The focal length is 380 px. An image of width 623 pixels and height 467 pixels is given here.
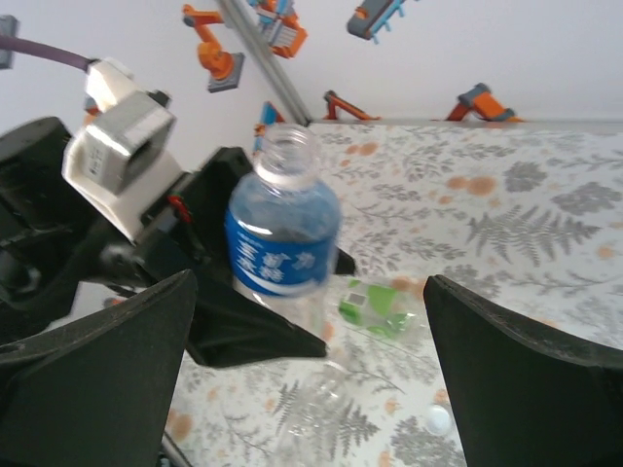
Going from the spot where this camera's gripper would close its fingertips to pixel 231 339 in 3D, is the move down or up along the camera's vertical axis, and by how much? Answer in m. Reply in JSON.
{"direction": "down", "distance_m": 0.044}

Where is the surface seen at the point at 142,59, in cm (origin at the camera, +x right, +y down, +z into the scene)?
(-32.5, -32.8, 72.2)

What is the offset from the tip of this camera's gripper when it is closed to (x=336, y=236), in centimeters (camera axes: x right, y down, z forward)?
(1.4, -1.6, 5.9)

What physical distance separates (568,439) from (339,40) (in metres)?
0.804

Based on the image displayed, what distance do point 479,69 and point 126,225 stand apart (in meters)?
0.627

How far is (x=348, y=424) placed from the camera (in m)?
0.478

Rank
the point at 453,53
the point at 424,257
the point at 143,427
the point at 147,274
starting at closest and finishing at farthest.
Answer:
the point at 143,427 < the point at 147,274 < the point at 424,257 < the point at 453,53

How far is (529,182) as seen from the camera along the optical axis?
56.0 cm

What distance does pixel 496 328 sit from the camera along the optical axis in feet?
0.298

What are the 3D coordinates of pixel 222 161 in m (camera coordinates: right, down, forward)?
(-0.060, -0.047, 0.252)

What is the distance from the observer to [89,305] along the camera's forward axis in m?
0.746

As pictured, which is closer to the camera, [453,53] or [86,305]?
[453,53]

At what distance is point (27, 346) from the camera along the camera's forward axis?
76mm

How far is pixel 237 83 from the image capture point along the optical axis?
878 millimetres

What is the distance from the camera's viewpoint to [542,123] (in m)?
0.626

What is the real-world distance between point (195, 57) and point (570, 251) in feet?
2.489

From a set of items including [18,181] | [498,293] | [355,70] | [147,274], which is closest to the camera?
[147,274]

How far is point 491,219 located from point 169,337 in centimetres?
53.1

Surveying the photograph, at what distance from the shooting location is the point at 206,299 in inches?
8.18

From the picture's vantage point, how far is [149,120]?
0.631ft

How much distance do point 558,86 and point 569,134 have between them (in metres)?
0.077

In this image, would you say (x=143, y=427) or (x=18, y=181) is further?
(x=18, y=181)

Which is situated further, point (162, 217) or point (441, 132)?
point (441, 132)

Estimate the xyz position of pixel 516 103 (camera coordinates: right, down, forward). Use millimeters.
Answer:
(344, -218, 644)

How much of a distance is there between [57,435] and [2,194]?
0.712 ft

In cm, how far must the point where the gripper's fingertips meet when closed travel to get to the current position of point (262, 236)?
5.1

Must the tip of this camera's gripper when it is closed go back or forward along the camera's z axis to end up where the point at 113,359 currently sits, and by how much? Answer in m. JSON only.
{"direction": "back", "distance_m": 0.061}
